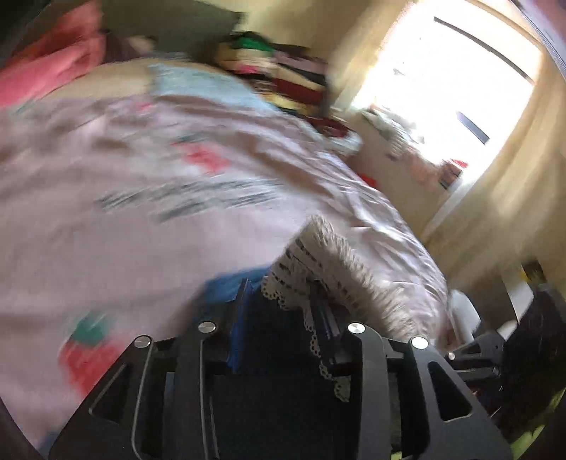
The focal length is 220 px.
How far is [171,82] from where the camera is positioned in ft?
1.880

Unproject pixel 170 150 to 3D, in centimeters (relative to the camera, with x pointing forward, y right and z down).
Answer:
(26.0, -15.5, -11.6)

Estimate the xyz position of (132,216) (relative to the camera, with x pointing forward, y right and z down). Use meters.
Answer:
(0.170, -0.140, -0.016)

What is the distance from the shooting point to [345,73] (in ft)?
4.738

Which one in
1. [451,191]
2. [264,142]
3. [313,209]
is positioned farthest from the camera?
[451,191]

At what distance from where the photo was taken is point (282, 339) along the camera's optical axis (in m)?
0.138

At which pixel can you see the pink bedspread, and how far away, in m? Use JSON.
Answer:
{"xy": [148, 219], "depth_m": 0.177}

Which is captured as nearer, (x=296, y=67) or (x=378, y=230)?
(x=378, y=230)

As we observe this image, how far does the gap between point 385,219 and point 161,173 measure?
44.4 centimetres

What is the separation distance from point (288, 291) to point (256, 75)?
165.8cm

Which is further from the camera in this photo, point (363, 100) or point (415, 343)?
point (363, 100)

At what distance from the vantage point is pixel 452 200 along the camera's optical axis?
1.172m

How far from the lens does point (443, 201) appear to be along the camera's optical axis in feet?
4.130

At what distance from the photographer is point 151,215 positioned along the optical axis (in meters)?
0.182

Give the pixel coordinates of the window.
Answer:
(456, 103)

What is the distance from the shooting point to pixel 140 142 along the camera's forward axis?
9.43 inches

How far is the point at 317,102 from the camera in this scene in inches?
64.50

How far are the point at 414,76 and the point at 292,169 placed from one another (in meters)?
1.905

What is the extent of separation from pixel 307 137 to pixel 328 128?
1090 mm
